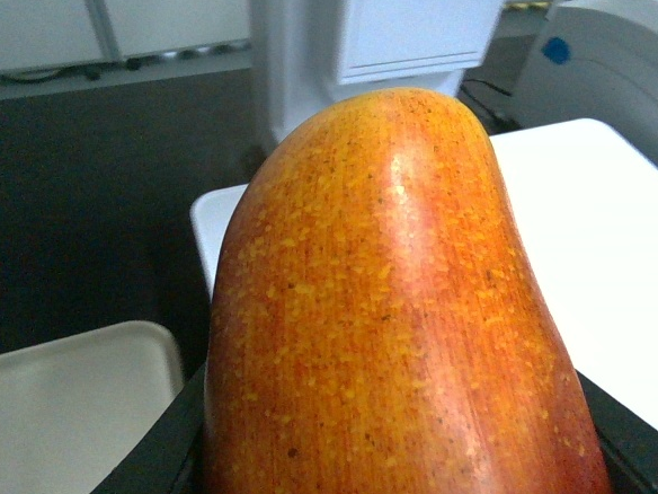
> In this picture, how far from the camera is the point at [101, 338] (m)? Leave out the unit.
0.299
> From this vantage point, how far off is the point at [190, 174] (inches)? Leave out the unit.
16.4
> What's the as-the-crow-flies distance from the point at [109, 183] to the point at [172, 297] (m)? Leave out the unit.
0.142
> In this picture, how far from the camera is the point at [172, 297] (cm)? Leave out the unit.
33.1
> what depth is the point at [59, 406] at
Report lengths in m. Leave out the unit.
0.276
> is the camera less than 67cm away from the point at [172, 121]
Yes
